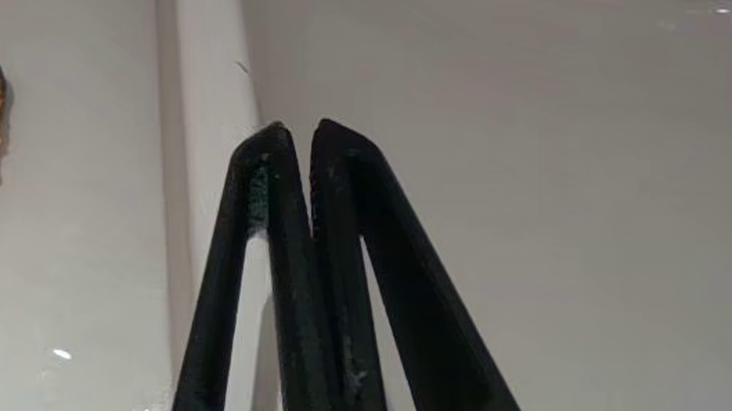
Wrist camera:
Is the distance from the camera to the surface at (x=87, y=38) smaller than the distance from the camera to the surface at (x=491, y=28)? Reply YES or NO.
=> YES
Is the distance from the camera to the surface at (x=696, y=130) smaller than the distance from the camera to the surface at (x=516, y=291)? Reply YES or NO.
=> NO
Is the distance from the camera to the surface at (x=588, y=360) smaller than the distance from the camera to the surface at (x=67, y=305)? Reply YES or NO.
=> NO
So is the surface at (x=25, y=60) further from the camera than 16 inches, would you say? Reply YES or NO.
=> NO
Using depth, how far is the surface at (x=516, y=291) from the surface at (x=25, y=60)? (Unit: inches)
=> 6.8
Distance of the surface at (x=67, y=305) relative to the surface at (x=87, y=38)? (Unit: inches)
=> 4.2
